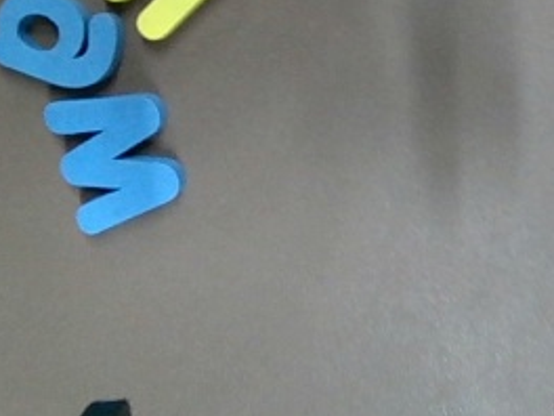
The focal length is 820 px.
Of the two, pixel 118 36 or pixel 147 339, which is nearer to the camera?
pixel 118 36

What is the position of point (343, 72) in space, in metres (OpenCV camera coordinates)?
(0.019, -0.039, 0.229)

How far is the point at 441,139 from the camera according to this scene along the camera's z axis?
0.756 ft

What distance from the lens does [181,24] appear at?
0.231 meters

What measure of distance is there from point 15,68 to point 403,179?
11.2 centimetres

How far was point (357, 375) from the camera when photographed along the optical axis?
251mm

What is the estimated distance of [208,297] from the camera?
250 mm

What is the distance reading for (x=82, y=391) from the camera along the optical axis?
261 mm

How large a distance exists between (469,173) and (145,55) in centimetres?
9.8

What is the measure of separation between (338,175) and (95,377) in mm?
96

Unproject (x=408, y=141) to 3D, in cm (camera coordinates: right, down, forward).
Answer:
(3.8, -1.9, 23.2)

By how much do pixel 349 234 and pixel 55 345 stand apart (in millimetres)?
94

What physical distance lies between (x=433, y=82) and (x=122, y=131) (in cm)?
8.8

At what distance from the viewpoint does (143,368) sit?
25.8cm

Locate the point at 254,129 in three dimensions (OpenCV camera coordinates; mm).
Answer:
(-6, -23, 236)

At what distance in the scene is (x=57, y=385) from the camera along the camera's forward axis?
26.2cm

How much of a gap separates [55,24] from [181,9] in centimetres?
3.7

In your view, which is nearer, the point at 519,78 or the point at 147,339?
the point at 519,78

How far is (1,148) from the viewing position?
0.806 feet

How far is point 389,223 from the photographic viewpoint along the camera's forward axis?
0.782 feet
